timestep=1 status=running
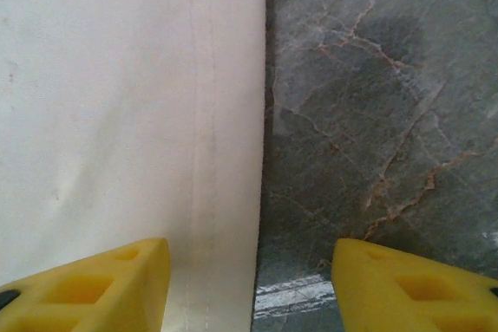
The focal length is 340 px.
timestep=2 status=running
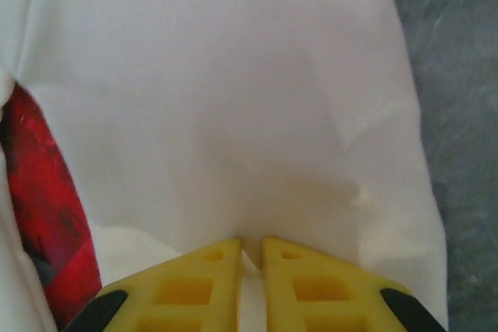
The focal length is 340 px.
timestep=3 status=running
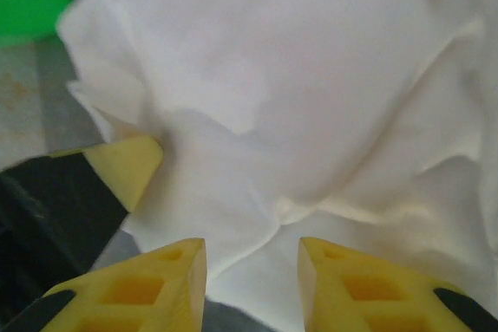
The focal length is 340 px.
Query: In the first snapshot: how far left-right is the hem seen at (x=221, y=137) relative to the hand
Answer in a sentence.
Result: It's 0.8 centimeters left.
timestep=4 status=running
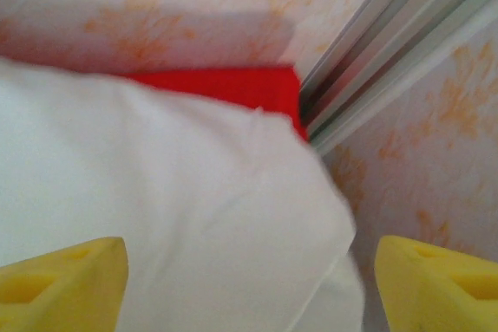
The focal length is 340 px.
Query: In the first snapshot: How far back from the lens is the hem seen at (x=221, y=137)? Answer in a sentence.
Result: The camera is 9.4 centimeters from the hem seen at (x=221, y=137).
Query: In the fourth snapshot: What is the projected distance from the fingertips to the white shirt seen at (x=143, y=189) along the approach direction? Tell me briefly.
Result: About 5.1 centimeters along the axis.
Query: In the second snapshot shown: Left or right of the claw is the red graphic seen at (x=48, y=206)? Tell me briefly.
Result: My answer: left.
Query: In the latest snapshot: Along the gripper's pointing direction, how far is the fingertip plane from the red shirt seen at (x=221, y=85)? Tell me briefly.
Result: 13.3 centimeters forward.
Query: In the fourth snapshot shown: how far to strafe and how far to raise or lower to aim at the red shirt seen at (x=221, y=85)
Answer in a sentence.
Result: Move 1.9 centimeters left and 0.2 centimeters up to align with the red shirt seen at (x=221, y=85).
